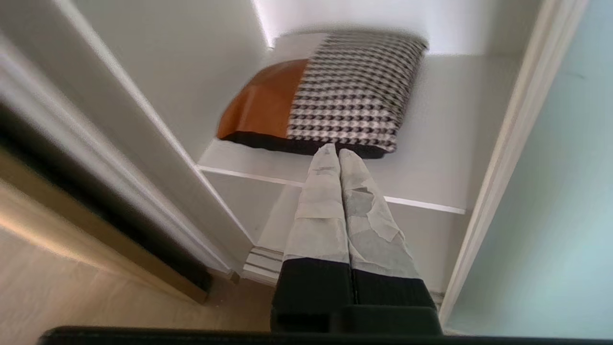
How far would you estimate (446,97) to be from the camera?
0.734m

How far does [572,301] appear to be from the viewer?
1.714ft

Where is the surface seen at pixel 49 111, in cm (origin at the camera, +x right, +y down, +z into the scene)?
(-46.0, -11.3, 54.0)

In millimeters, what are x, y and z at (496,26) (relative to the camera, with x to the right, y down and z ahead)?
(449, -356, 728)

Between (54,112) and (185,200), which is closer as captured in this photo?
(54,112)

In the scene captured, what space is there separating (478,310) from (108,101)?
2.937ft

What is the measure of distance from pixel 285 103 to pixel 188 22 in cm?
29.6

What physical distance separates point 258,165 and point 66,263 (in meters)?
1.311

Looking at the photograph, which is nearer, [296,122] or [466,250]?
[466,250]

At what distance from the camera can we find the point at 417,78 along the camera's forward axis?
795mm

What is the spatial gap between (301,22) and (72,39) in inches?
22.48

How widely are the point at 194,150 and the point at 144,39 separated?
10.78 inches

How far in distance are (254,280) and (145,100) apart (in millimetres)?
766

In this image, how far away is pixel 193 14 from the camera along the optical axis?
69.7 centimetres

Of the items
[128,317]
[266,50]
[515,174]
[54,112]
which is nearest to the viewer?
[515,174]

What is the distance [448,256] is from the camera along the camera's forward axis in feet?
3.124

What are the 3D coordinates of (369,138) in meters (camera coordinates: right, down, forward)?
(0.113, -0.067, 0.569)

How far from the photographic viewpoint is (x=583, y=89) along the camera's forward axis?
0.239 meters

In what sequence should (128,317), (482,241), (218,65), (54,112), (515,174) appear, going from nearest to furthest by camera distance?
(515,174) < (482,241) < (54,112) < (218,65) < (128,317)

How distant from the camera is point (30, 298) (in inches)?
53.46

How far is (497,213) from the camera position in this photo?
1.339 feet

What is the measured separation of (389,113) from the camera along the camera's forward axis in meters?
0.549

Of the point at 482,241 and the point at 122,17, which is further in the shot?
the point at 122,17
